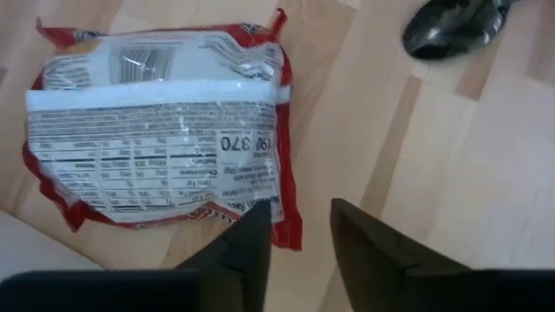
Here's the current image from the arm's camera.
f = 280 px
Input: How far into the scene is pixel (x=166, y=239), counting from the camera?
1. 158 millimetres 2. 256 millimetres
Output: 1. 158 millimetres
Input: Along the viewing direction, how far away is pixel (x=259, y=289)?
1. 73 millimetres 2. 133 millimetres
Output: 1. 73 millimetres
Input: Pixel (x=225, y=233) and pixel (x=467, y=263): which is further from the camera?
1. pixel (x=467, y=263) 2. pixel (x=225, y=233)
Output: 1. pixel (x=467, y=263)
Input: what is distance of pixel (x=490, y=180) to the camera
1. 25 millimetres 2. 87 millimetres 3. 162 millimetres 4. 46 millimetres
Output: 3. 162 millimetres
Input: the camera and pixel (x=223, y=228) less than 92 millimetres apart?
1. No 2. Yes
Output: 1. No
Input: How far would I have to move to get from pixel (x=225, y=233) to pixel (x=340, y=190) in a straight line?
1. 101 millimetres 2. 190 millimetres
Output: 1. 101 millimetres
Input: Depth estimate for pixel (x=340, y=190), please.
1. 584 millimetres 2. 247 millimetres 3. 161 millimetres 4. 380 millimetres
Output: 3. 161 millimetres
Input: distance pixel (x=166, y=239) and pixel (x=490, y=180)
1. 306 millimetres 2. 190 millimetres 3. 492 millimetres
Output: 2. 190 millimetres
